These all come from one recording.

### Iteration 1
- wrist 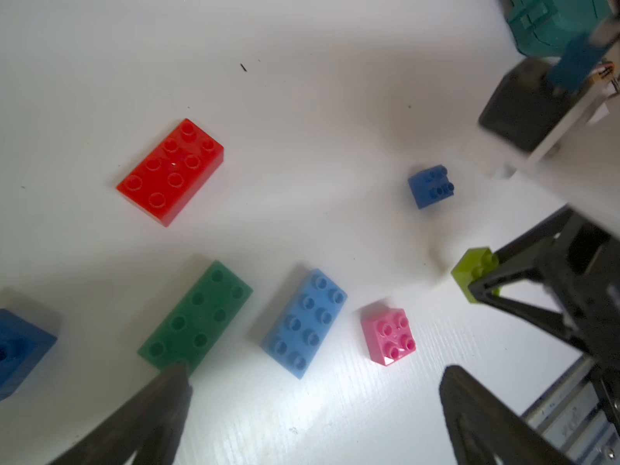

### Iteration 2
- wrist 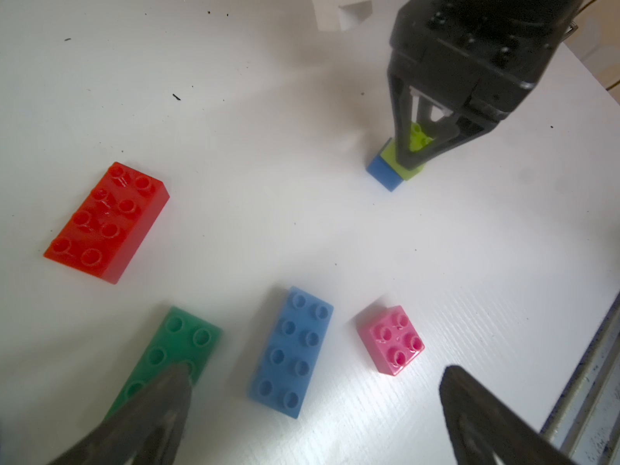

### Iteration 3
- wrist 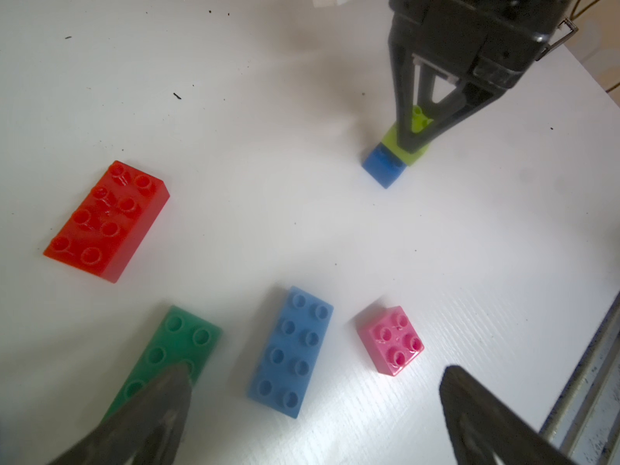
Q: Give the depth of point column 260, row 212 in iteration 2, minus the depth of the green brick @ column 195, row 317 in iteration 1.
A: 42 mm.

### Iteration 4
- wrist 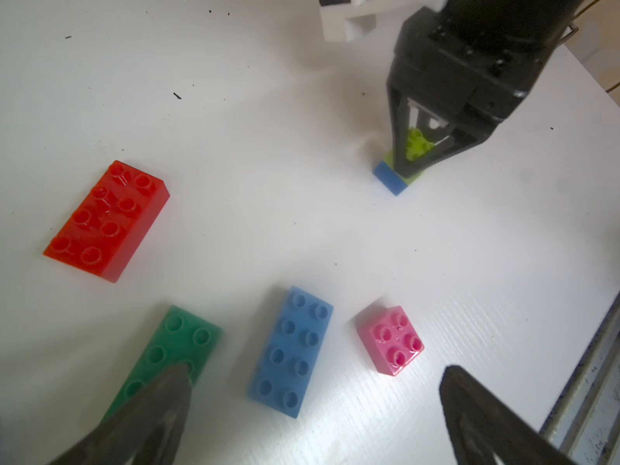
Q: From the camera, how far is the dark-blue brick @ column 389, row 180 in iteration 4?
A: About 231 mm.
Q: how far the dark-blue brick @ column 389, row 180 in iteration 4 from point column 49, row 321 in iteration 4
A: About 249 mm.
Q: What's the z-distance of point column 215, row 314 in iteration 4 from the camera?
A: About 169 mm.
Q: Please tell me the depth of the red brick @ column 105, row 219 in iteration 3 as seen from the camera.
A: About 155 mm.
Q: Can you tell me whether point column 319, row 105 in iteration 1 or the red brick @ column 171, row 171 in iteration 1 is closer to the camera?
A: The red brick @ column 171, row 171 in iteration 1.
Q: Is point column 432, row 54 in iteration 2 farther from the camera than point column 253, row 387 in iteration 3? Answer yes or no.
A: No.
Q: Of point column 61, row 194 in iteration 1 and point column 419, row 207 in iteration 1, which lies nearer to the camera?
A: Point column 61, row 194 in iteration 1.
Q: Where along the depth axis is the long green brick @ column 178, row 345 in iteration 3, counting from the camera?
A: About 141 mm.
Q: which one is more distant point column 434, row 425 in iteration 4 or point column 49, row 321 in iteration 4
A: Point column 434, row 425 in iteration 4.
